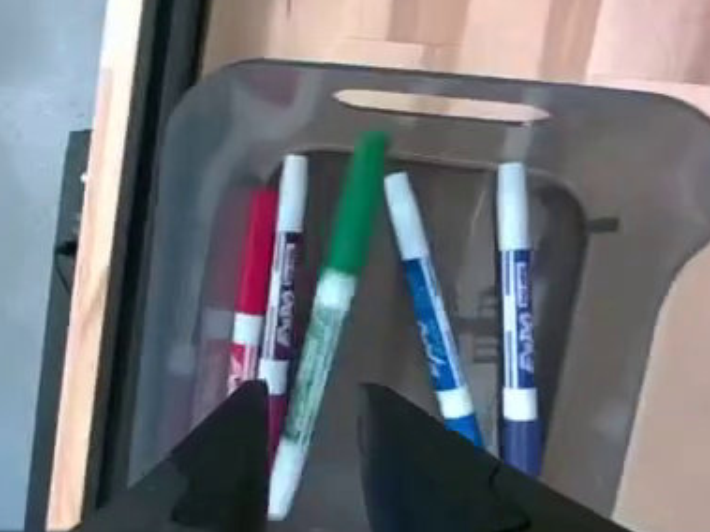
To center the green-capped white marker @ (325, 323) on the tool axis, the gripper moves 1.0 cm right and 2.5 cm down.
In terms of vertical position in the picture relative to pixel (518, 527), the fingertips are further up.
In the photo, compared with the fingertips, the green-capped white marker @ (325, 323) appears higher.
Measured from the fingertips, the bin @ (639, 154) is 16.3 cm away.
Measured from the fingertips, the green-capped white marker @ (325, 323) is 11.3 cm away.
